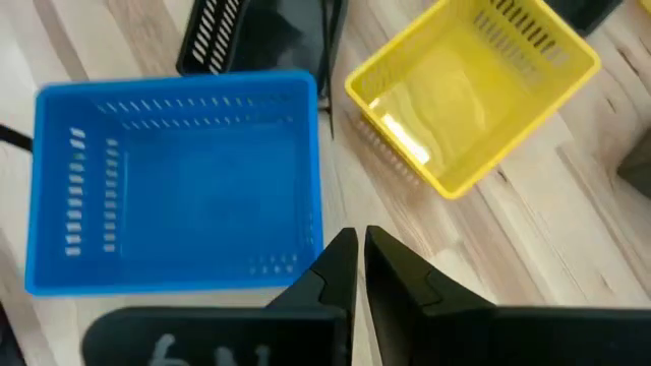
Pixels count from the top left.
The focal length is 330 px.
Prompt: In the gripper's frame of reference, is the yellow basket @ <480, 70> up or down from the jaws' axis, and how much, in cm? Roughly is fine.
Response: Move 5 cm up.

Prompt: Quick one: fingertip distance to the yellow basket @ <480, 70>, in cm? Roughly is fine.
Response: Around 25 cm to the yellow basket @ <480, 70>.

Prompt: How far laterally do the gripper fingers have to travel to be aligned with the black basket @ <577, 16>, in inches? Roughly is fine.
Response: 8 in to the right, approximately.

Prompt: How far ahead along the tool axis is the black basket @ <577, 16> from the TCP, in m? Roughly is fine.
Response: It's 0.23 m.

